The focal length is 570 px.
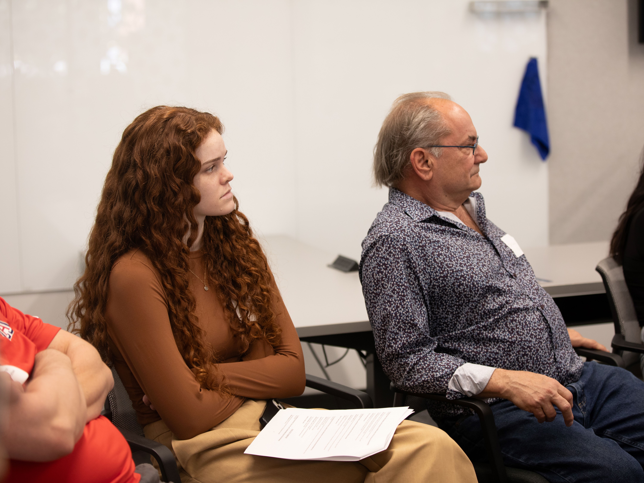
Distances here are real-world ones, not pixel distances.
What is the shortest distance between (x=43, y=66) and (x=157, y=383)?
2.61 metres

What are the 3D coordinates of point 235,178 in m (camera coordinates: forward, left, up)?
(3.54, 0.53, 0.39)

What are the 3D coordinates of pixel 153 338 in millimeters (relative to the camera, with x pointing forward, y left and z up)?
(1176, 345, -199)

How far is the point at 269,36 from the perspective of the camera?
3.51m

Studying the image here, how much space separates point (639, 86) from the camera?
413 cm

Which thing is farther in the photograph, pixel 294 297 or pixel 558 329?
pixel 294 297

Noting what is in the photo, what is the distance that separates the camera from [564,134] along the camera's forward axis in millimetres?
4052

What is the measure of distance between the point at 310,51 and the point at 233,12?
1.69 ft

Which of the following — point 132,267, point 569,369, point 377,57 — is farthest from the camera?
point 377,57

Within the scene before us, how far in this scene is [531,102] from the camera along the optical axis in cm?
384

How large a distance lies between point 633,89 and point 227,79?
2910 millimetres

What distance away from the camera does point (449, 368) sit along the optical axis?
133 centimetres

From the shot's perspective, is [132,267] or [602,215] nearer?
[132,267]

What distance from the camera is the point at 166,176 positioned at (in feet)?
4.20

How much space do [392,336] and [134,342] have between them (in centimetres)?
59

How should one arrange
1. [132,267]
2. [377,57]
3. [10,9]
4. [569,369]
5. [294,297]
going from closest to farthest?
[132,267] → [569,369] → [294,297] → [10,9] → [377,57]

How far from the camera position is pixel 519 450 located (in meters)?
1.33

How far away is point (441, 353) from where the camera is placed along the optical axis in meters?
1.38

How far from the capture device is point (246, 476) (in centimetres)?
113

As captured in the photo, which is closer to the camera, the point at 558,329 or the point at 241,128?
the point at 558,329

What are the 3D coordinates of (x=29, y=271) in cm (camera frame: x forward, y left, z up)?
(322, 163, -17)

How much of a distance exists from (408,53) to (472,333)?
107 inches

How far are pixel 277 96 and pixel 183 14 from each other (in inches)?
28.1
